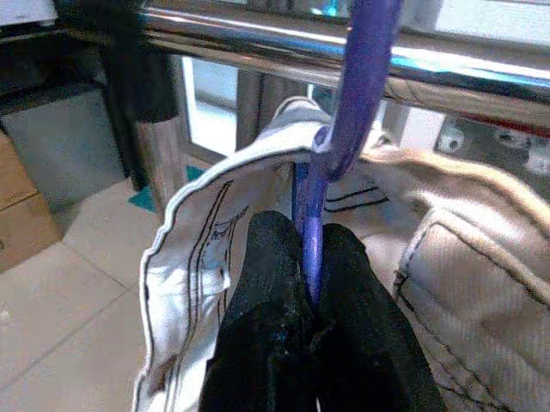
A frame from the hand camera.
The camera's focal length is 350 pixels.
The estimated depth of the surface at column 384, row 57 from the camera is 6.5 centimetres.
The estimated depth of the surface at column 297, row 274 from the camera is 7.0 centimetres.
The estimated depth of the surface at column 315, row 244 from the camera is 7.7 centimetres.
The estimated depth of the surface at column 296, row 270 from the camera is 7.0 centimetres.
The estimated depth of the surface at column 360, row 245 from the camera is 8.1 centimetres.
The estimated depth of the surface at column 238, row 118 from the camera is 110.5 centimetres.
